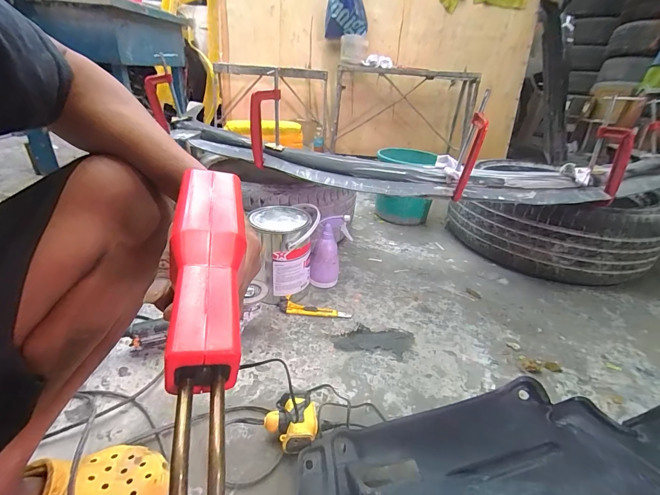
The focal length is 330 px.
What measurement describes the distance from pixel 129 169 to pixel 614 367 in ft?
3.258

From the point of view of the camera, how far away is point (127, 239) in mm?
329

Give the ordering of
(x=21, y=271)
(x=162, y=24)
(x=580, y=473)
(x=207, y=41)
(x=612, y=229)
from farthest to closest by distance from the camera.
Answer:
(x=207, y=41) > (x=162, y=24) > (x=612, y=229) > (x=580, y=473) > (x=21, y=271)

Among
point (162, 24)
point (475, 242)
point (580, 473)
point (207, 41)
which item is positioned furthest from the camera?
point (207, 41)

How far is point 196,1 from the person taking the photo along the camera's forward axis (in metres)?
2.268

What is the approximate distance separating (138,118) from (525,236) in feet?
3.480

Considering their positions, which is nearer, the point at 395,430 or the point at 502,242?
the point at 395,430

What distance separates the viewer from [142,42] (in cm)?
136.7

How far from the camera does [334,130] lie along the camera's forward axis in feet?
7.012

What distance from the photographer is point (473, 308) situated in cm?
89.5

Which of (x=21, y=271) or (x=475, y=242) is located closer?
(x=21, y=271)

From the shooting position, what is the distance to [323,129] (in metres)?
2.161

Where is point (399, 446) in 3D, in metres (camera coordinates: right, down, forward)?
(0.104, 0.300, 0.492)

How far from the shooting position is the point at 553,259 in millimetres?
995

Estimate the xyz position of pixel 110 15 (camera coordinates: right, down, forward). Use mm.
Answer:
(-865, -913, 1289)

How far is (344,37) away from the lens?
81.78 inches

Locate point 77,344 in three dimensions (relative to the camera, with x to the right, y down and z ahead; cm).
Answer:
(-25.2, 9.7, 32.8)

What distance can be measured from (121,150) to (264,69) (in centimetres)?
198.5

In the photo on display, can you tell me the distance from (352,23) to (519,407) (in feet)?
7.274

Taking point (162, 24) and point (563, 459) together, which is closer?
point (563, 459)

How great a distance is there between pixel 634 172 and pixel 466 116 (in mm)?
1290

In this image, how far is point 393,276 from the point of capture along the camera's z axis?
1010mm

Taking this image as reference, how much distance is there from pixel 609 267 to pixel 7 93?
1.308 metres
